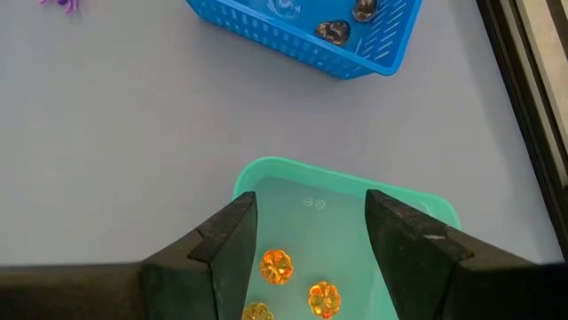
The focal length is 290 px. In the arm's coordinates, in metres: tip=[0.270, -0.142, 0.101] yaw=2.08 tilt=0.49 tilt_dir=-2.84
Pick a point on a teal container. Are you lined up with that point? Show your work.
Teal container: pixel (311, 196)
Going straight down, the gripper lands at: (282, 203)
Offset right in the picture ~ 0.021 m
Offset up in the picture ~ 0.004 m
Picture right, in the arm's axes = (cos(yaw), sin(yaw)) = (cos(2.08), sin(2.08)) = (-0.487, 0.873)
Picture up, in the arm's axes = (-sin(yaw), cos(yaw)) = (-0.873, -0.487)
Move = offset right * picture right + offset up * picture up = 0.021 * (-0.487, 0.873) + 0.004 * (-0.873, -0.487) = (-0.014, 0.016) m
Target = tip + move = (0.270, -0.142) + (-0.014, 0.016) = (0.256, -0.126) m
Distance to move = sqrt((-0.014)**2 + 0.016**2) = 0.021 m
Lined up (within 0.02 m)? 0.021 >= 0.02, so no
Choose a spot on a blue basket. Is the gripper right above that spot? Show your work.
Blue basket: pixel (277, 22)
Going straight down, the gripper lands at: (282, 203)
Offset right in the picture ~ -0.009 m
Offset up in the picture ~ 0.102 m
Picture right, in the arm's axes = (cos(yaw), sin(yaw)) = (cos(2.08), sin(2.08)) = (-0.487, 0.873)
Picture up, in the arm's axes = (-sin(yaw), cos(yaw)) = (-0.873, -0.487)
Move = offset right * picture right + offset up * picture up = -0.009 * (-0.487, 0.873) + 0.102 * (-0.873, -0.487) = (-0.085, -0.058) m
Target = tip + move = (0.270, -0.142) + (-0.085, -0.058) = (0.185, -0.200) m
Distance to move = sqrt((-0.085)**2 + (-0.058)**2) = 0.103 m
Lined up (within 0.02 m)? 0.103 >= 0.02, so no
